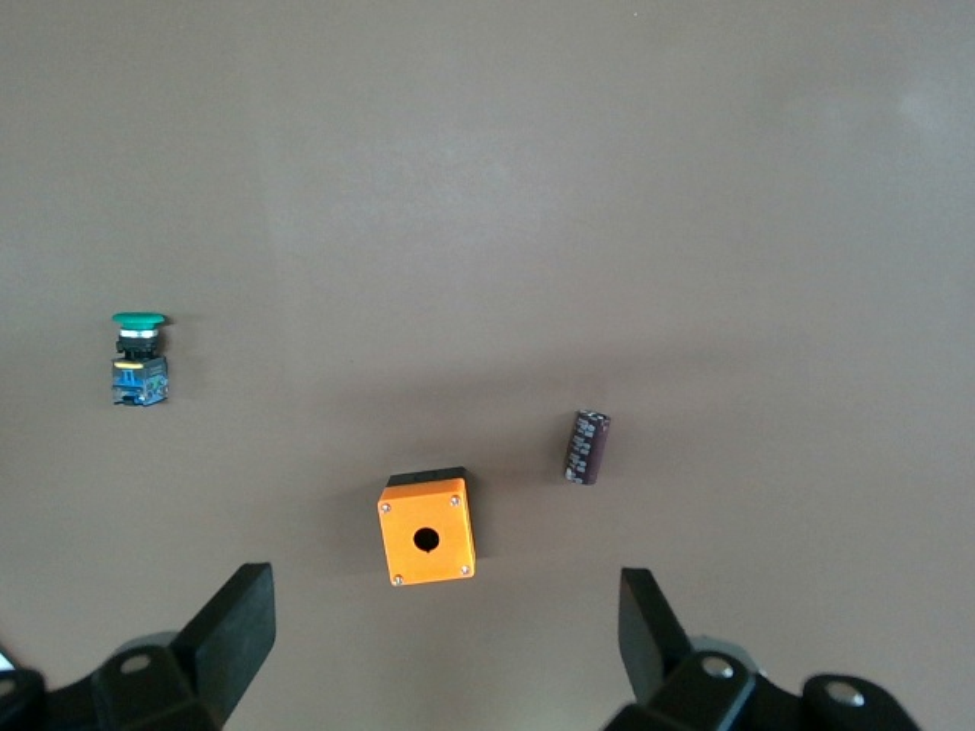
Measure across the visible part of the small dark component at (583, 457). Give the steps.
Physical size ≈ 6.6 cm
Opposite edges: (578, 483), (594, 412)
Size in pixels = sqrt((594 - 578)^2 + (483 - 412)^2) = 73 px
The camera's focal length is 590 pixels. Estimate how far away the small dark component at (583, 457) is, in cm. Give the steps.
Depth = focal length * physical size / size in pixels = 590 * 6.6 / 73 = 53.3 cm
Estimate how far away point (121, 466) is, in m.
0.547
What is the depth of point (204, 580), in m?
0.570
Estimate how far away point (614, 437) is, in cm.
54.9
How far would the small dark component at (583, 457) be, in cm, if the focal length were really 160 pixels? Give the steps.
Depth = focal length * physical size / size in pixels = 160 * 6.6 / 73 = 14.5 cm
